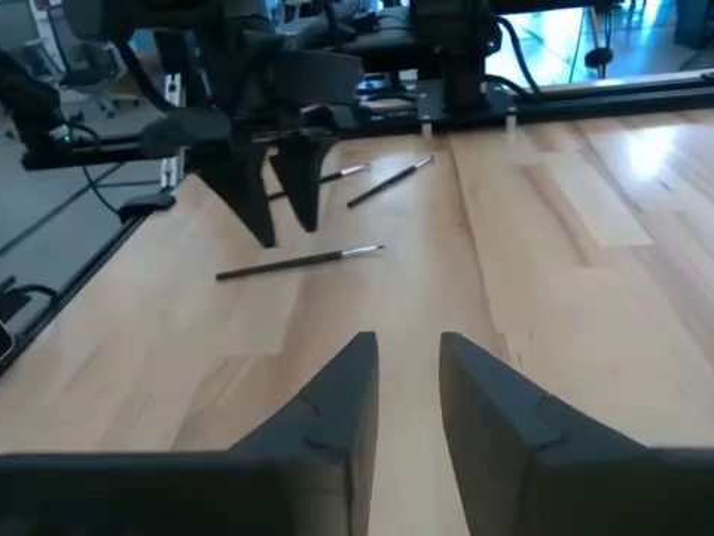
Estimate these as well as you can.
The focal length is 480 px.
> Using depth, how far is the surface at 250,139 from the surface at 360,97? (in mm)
470 millimeters
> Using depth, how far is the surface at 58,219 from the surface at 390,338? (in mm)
2806 millimeters
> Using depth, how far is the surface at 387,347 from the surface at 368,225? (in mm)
163 millimeters
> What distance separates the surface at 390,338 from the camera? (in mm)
314 millimeters
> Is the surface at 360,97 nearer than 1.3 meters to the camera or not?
yes
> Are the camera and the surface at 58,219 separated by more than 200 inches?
no
